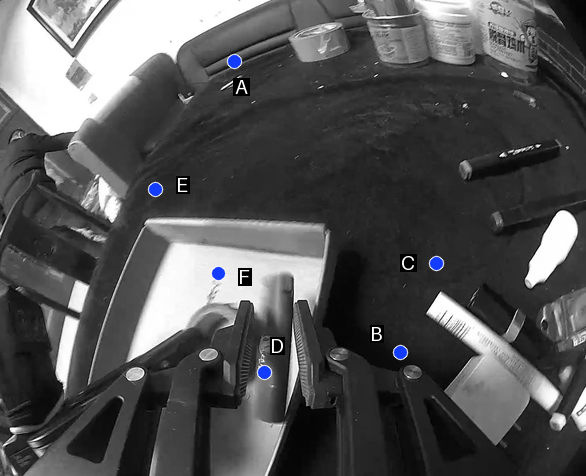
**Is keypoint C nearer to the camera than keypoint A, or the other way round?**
keypoint C

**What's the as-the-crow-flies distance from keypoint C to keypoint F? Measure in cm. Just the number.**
17.1

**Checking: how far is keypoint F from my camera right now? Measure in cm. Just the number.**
20.0

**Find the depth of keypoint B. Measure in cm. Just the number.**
12.5

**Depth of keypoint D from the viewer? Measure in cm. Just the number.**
10.5

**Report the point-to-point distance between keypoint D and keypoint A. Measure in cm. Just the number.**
147.8

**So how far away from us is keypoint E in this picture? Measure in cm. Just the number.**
32.8

